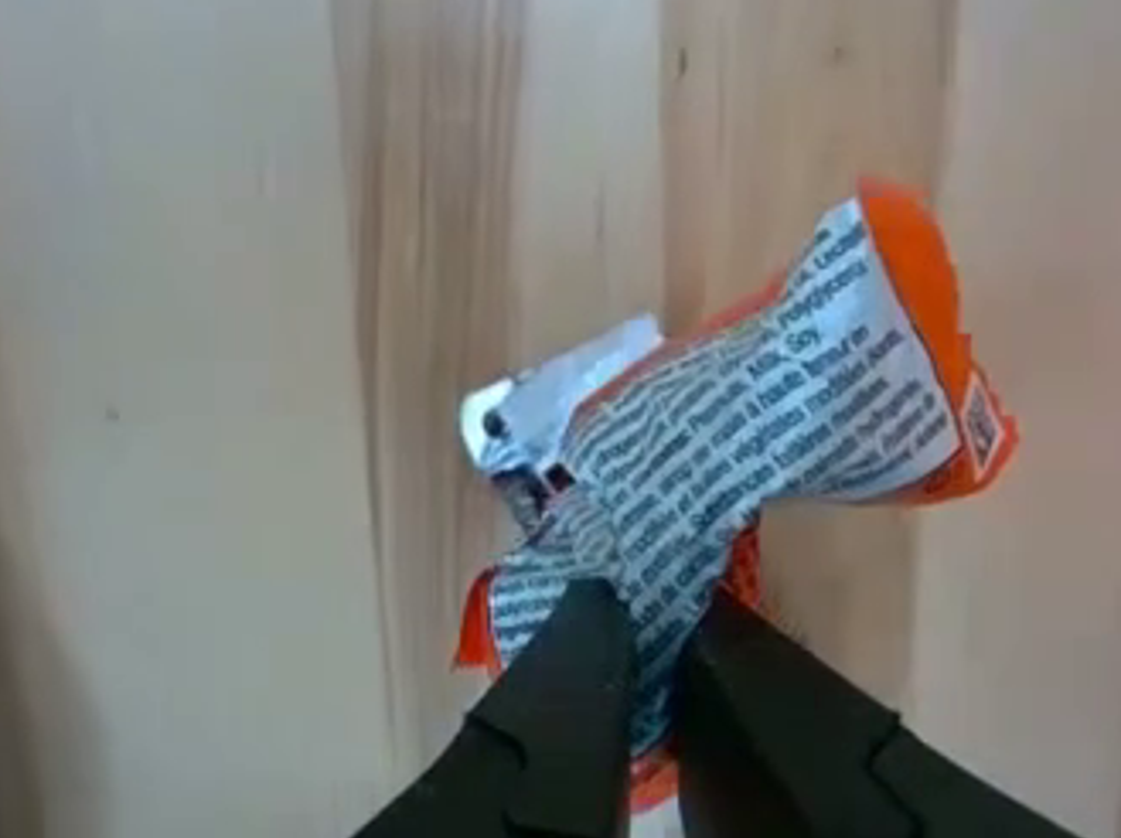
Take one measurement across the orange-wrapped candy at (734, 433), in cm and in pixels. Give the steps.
Actual size ≈ 6.3 cm
Endpoints: (493, 672), (939, 231)
Apparent size = √((939 − 493)² + (672 − 231)²) = 627 px
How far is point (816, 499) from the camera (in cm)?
9.6
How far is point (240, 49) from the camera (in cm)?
14.1
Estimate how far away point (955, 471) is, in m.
0.101
